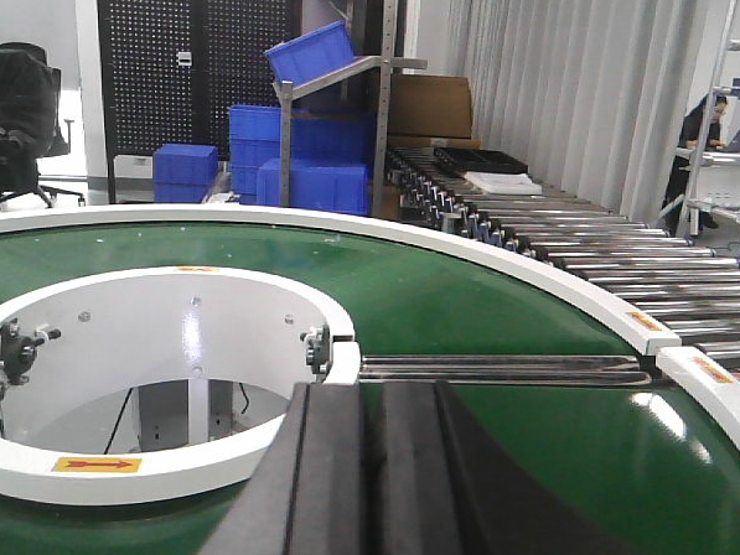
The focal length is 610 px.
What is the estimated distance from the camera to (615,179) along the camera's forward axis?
2.48 metres

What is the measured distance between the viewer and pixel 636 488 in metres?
0.71

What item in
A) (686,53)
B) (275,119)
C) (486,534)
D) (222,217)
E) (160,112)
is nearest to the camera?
(486,534)

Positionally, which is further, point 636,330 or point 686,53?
point 686,53

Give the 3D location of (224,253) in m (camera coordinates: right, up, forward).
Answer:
(-0.342, 0.057, 1.446)

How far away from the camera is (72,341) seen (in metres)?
1.07

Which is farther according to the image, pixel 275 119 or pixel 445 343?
pixel 275 119

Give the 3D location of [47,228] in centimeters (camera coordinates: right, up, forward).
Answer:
(-79.9, 12.2, 152.9)

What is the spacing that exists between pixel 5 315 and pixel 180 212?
2.501 ft

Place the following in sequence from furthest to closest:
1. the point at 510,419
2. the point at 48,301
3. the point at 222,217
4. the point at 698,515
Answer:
the point at 222,217
the point at 48,301
the point at 510,419
the point at 698,515

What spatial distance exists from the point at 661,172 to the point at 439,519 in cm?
250.5

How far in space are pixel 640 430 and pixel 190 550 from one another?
0.59m

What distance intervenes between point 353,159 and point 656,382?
2.49 m

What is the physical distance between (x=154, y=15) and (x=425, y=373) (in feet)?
13.32

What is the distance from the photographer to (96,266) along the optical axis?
130.6cm

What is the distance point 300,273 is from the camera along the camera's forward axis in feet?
4.42

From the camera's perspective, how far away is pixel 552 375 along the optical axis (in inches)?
37.99

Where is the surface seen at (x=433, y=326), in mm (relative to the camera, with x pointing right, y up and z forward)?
(115, -89, 1115)

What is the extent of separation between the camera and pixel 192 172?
3756 millimetres

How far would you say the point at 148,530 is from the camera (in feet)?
1.98

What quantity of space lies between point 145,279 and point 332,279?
379 millimetres

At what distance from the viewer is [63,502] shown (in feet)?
2.02

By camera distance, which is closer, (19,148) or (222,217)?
(222,217)
